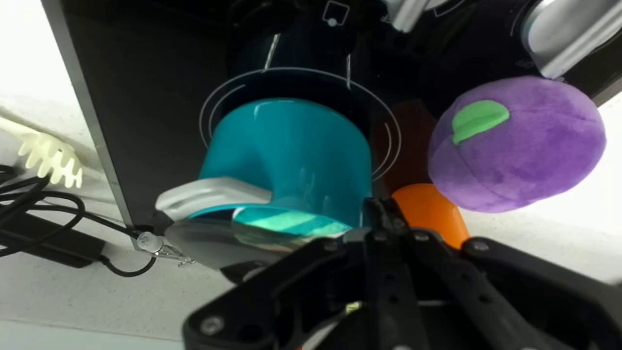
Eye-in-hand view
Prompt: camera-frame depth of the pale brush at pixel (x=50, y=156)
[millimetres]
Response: 269 millimetres.

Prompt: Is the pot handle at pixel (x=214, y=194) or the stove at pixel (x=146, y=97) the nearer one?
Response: The pot handle.

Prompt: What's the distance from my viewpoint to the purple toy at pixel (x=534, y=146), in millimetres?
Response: 150 millimetres.

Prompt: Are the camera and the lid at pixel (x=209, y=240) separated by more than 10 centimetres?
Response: Yes.

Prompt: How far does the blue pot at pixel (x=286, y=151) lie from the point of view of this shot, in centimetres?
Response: 18.4 centimetres.

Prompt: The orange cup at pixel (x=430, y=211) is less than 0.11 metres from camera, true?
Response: No.

